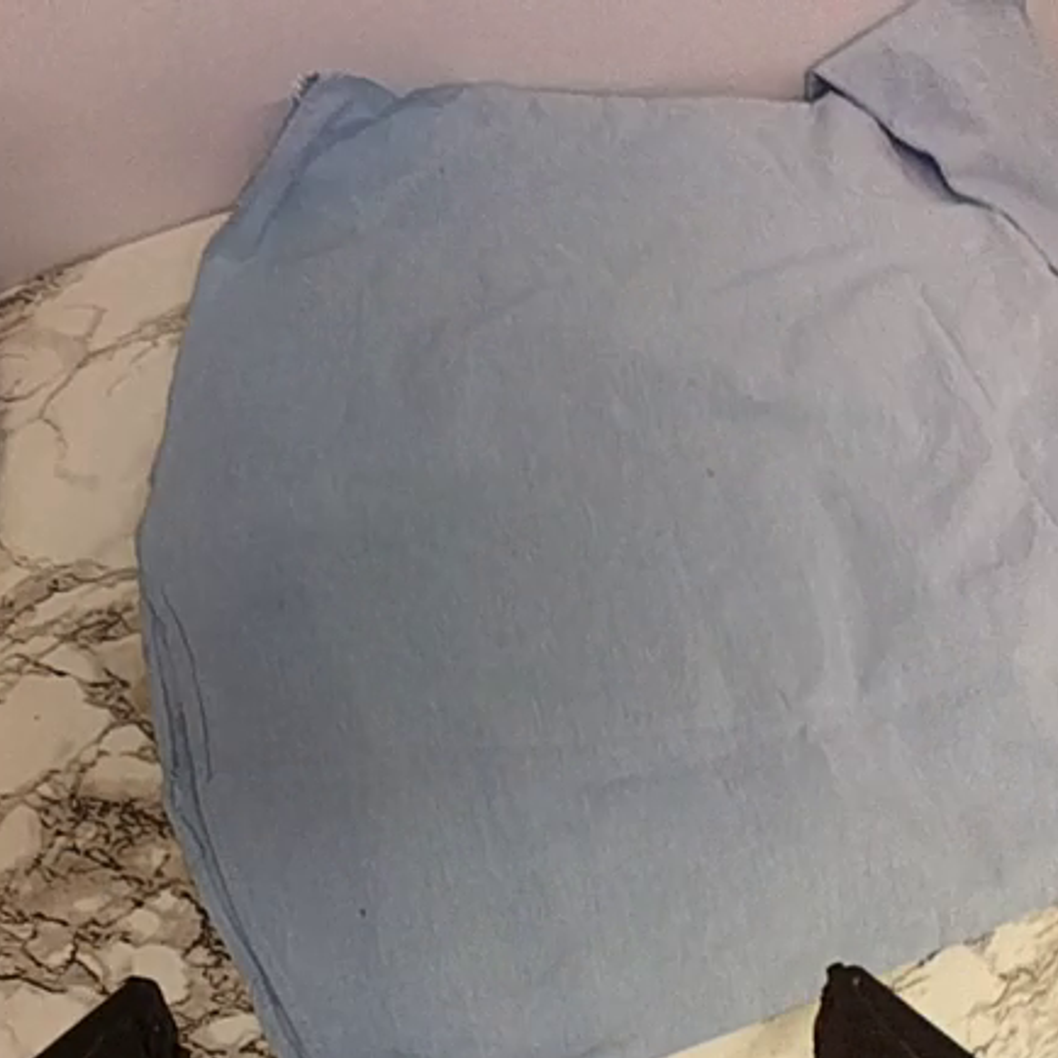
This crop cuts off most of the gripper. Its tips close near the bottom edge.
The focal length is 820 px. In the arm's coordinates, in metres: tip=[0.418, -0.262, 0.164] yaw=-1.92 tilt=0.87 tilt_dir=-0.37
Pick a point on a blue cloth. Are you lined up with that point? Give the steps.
Blue cloth: pixel (698, 561)
Spot straight below the gripper: (486, 990)
Gap right in the picture ~ 0.078 m
Gap up in the picture ~ 0.145 m
Picture right, in the arm's axes = (cos(yaw), sin(yaw)) = (cos(-1.92), sin(-1.92)) = (-0.342, -0.940)
Picture up, in the arm's axes = (-sin(yaw), cos(yaw)) = (0.940, -0.342)
Move = gap right * picture right + gap up * picture up = 0.078 * (-0.342, -0.940) + 0.145 * (0.940, -0.342) = (0.110, -0.123) m
Goal = tip + move = (0.418, -0.262) + (0.110, -0.123) = (0.528, -0.385) m
Distance to move = sqrt(0.110**2 + (-0.123)**2) = 0.165 m
Lined up (within 0.02 m)? 0.165 >= 0.02, so no
